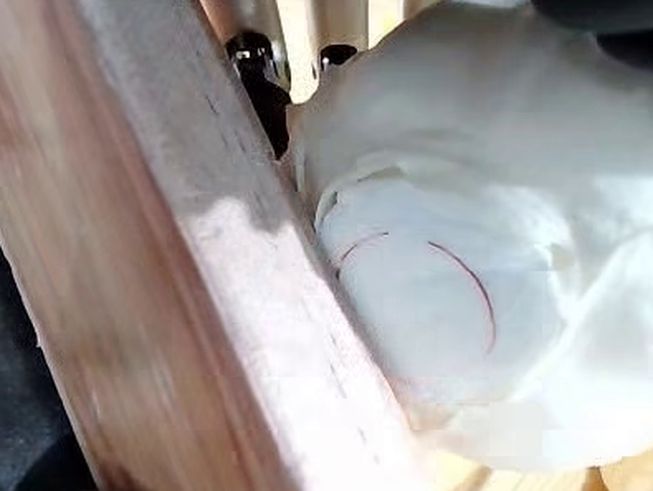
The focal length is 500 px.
1. Give the depth of the surface at (x=133, y=212) relative to the camera. No need to be exact.
7cm.
2. The surface at (x=293, y=227) — depth? No need to be exact.
7cm.
3. Determine the distance from the surface at (x=133, y=212) to the surface at (x=28, y=58). No need to be exact.
4cm.
4. How far off is the surface at (x=222, y=245) from the surface at (x=40, y=204)? No need to be exact.
6cm.
5. If you measured straight from the surface at (x=293, y=227) to the surface at (x=182, y=33) with a ruler, what would you get? No need to be exact.
3cm.
